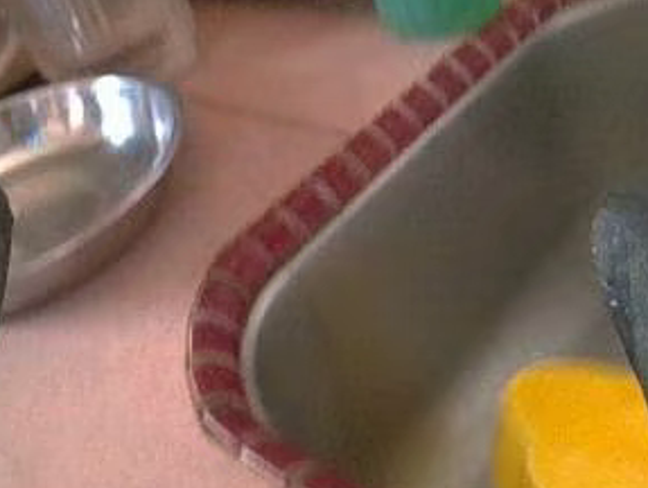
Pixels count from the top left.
The depth of the spot at 75,419 is 11.5 inches.
Between the spot at 549,50 and the spot at 186,229, the one that comes first in depth is the spot at 186,229.
Of the steel bowl at pixel 48,177 and the spot at 233,321, the one farther from the camera is the steel bowl at pixel 48,177.
The distance between the lens and the spot at 500,89 is 16.6 inches.
